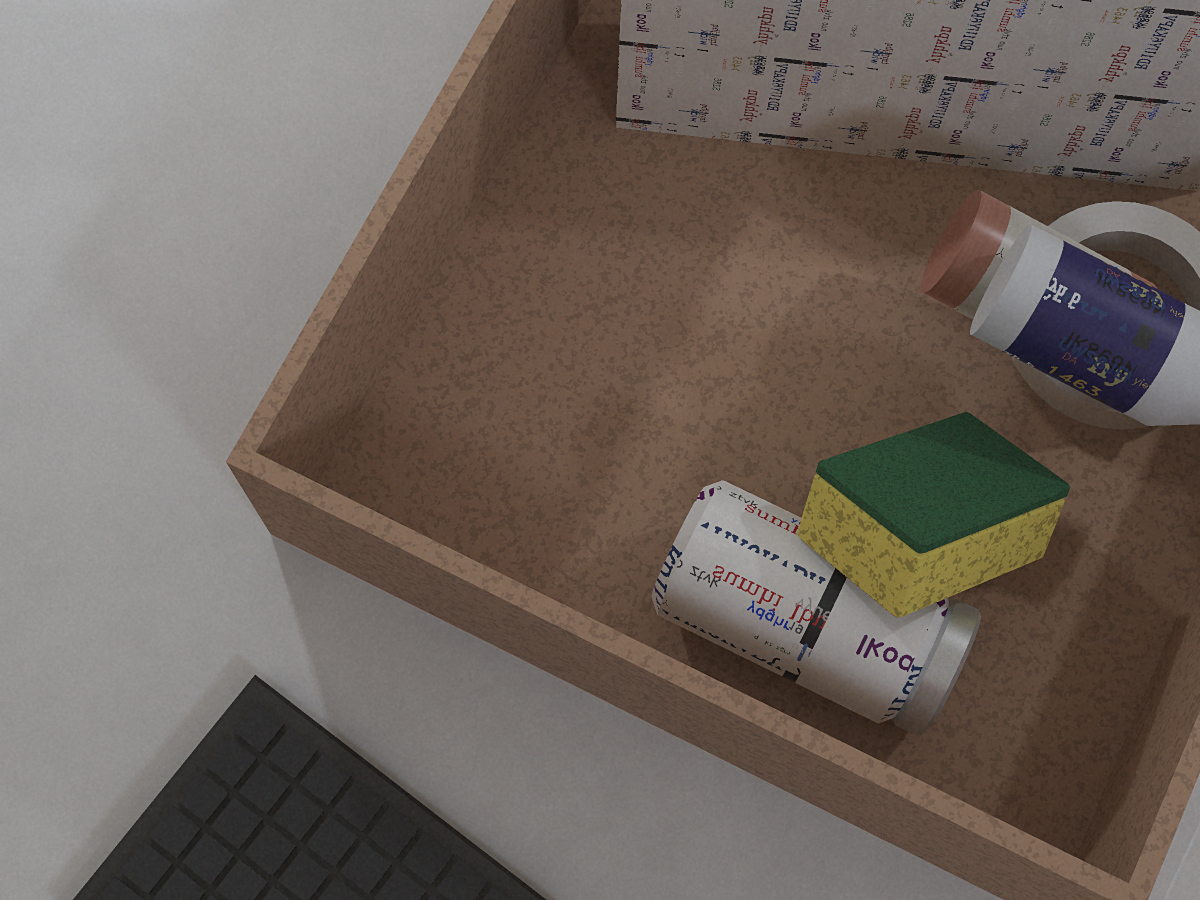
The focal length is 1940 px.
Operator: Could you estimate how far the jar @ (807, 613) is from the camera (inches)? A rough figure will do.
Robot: About 32 in.
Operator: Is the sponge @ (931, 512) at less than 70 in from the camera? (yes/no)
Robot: Yes.
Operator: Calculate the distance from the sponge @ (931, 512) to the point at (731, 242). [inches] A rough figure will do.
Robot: About 8 in.
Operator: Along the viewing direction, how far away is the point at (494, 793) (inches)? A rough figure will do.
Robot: About 34 in.
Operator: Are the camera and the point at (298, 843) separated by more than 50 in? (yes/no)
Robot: No.
